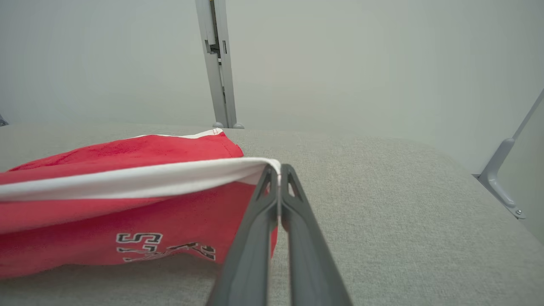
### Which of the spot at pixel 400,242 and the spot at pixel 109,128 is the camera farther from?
spot at pixel 109,128

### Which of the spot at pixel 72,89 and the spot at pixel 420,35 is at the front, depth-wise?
spot at pixel 420,35

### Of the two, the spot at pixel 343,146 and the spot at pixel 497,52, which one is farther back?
spot at pixel 497,52

